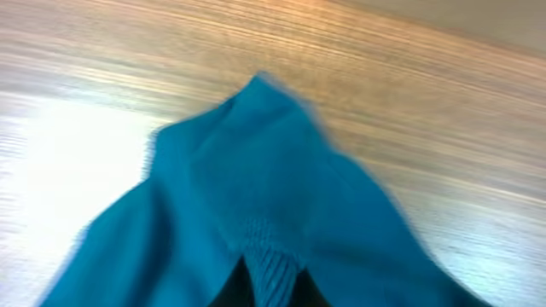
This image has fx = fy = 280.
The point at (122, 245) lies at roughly 14 cm from the camera.
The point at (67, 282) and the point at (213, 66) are 13 cm apart.
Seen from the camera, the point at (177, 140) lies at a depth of 15 cm.
